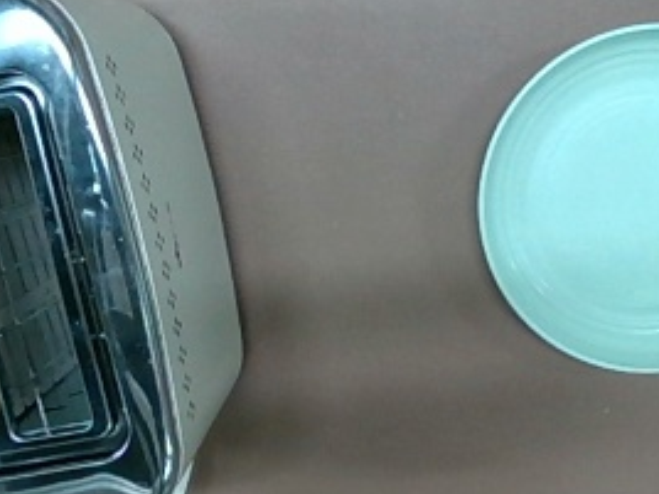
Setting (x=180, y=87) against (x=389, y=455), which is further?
(x=389, y=455)

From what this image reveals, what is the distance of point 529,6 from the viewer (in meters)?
0.532

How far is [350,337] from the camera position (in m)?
0.577

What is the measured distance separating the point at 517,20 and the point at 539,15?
0.50 inches

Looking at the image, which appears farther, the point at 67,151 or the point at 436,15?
the point at 436,15

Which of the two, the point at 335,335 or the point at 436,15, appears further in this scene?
the point at 335,335

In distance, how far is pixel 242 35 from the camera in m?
0.547

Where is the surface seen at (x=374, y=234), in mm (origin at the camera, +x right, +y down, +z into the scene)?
(27, -7, 564)

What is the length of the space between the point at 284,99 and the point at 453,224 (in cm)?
12.3

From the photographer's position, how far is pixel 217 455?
0.598 metres

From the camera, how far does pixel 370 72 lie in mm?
546

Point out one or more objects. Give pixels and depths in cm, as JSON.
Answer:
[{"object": "toaster", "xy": [138, 222], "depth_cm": 39.8}]

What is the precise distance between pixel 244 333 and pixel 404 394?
0.104m

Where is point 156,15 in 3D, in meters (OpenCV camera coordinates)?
(-0.099, -0.133, 0.549)

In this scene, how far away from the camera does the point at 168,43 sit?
52.6 centimetres

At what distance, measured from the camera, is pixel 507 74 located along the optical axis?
540mm

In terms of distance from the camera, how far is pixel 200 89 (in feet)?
1.820

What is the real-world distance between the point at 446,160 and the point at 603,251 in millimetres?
106
